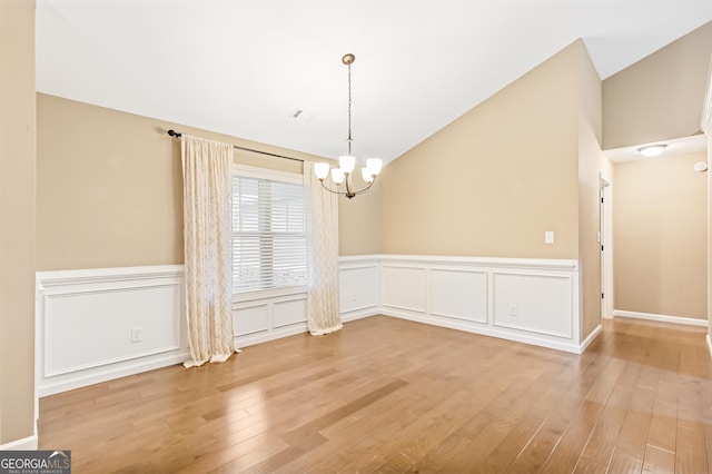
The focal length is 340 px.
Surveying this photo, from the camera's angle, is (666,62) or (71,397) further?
(666,62)

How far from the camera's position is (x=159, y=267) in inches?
130

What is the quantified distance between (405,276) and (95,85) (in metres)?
4.30

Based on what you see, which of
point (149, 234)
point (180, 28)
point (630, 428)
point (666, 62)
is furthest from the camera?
point (666, 62)

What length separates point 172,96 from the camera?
3.20 m

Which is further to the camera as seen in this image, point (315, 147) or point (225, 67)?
point (315, 147)

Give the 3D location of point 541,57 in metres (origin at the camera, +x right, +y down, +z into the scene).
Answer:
(2.08, -2.02, 3.81)

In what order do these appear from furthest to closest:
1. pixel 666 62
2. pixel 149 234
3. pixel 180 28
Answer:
pixel 666 62
pixel 149 234
pixel 180 28

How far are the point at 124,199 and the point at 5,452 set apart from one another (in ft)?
6.73

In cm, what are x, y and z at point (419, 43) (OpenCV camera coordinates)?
(62, -188, 330)

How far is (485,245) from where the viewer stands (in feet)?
14.5

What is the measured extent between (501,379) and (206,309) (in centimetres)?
291

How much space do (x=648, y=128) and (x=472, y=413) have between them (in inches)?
167

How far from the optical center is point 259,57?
305 centimetres

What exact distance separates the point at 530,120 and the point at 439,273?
2.25 meters

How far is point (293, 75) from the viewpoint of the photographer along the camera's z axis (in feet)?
11.0

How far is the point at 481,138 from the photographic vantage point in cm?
445

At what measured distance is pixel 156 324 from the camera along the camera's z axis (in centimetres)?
331

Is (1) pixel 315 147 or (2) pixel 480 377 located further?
(1) pixel 315 147

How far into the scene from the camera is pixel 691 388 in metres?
2.77

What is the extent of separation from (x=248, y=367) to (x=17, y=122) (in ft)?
8.30

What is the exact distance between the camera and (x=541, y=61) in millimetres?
3875

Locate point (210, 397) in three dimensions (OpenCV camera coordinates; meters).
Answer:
(-1.15, 1.27, 2.68)
